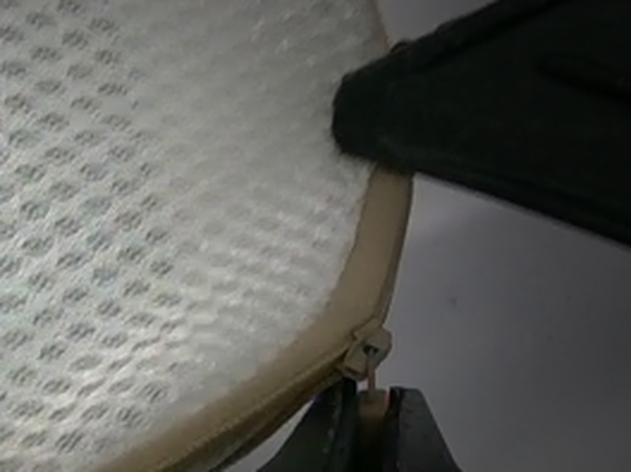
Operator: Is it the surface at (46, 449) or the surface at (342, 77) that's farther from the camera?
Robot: surface at (342, 77)
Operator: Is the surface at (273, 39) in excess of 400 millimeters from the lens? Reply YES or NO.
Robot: NO
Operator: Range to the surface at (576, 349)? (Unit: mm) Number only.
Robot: 357
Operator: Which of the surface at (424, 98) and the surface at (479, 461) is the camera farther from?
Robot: surface at (479, 461)
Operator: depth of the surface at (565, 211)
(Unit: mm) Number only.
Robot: 150
